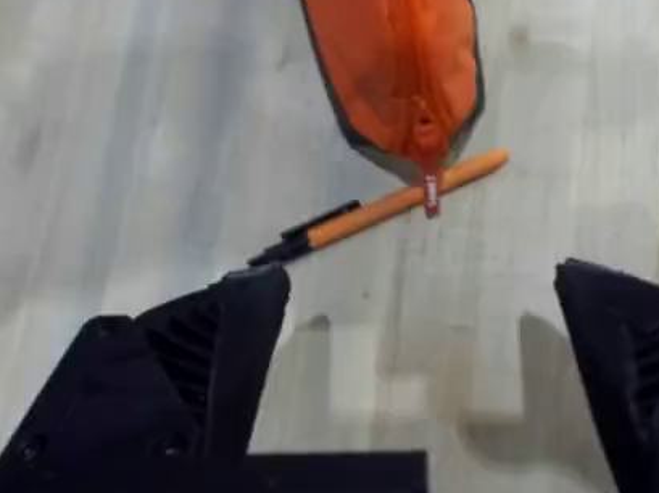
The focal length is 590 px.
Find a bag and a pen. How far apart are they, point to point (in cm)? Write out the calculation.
Bag: at (387, 2), depth ≈ 23.5 cm
Pen: at (348, 219), depth ≈ 30.1 cm
Offset across the image ≈ 8.8 cm
Depth offset = 30.1 - 23.5 = 6.6 cm
Straight-line distance = √(offset across the image² + depth offset²) = √(8.8² + 6.6²) = 11.0 cm
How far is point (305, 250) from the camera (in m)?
0.302
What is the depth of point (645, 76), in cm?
32.3
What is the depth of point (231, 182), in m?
0.312
